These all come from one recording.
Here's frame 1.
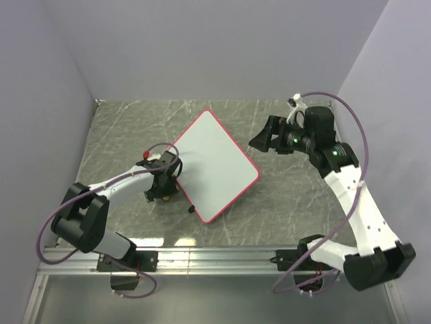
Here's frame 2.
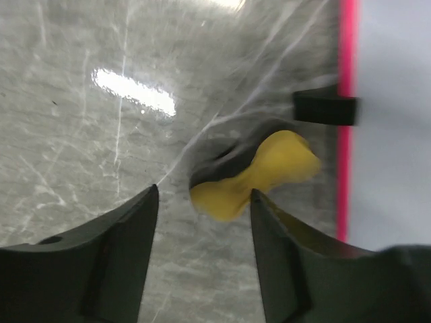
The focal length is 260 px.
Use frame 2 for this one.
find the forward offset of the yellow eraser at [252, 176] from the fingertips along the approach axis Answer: 10 mm
